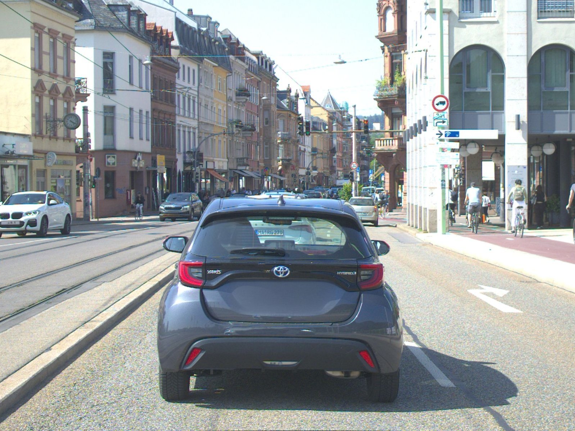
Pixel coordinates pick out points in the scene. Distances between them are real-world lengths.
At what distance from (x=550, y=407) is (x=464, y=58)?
121 ft

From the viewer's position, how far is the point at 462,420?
27.6ft

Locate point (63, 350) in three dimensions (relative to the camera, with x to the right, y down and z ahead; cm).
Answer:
(-200, 119, 1100)

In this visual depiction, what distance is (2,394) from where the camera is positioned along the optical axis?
8585mm

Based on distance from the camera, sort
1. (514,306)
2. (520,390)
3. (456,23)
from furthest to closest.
(456,23) > (514,306) > (520,390)

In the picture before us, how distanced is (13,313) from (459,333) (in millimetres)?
5374

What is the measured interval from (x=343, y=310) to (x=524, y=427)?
1.44m

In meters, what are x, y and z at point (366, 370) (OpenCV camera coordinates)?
(0.53, 1.04, 8.31)

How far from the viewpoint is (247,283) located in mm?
8342

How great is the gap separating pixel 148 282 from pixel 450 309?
207 inches

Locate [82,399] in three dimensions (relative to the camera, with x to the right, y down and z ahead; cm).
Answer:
(-149, 133, 896)

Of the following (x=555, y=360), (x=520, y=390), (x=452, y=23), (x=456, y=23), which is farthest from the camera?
(x=456, y=23)

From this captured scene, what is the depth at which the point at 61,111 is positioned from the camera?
69.8 metres

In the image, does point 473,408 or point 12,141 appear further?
point 12,141

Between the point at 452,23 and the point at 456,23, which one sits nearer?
the point at 452,23

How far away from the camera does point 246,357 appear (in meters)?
8.24

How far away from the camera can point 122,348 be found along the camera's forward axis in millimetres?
11805

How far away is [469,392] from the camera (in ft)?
31.4

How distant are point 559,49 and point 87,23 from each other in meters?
37.2

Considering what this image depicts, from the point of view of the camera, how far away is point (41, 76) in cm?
6667

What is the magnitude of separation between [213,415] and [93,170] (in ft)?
234

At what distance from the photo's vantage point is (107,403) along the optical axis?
8.95 meters

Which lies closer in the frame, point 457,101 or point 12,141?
point 457,101
